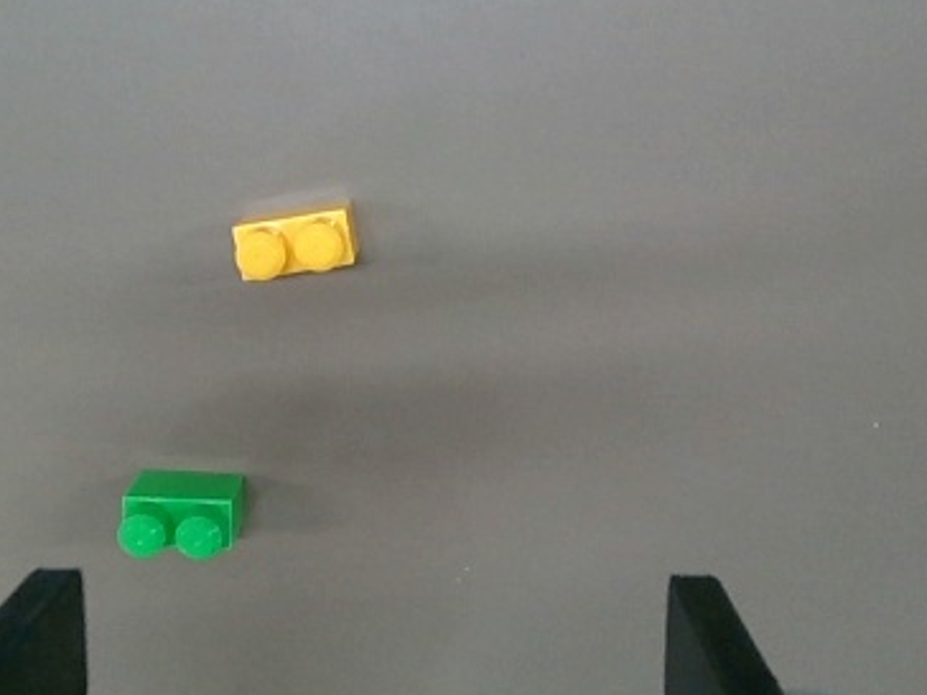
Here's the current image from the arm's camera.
[request] With y growing downward, would a filter keeping objects whose y is smaller than the y of the yellow block at (299,245) keep the green brick at (182,512)?
[reply] No
[request] If the arm reached for the image centre instead of the yellow block at (299,245), which way would it need to shift to reach the yellow block at (299,245), left or right?
[reply] Left
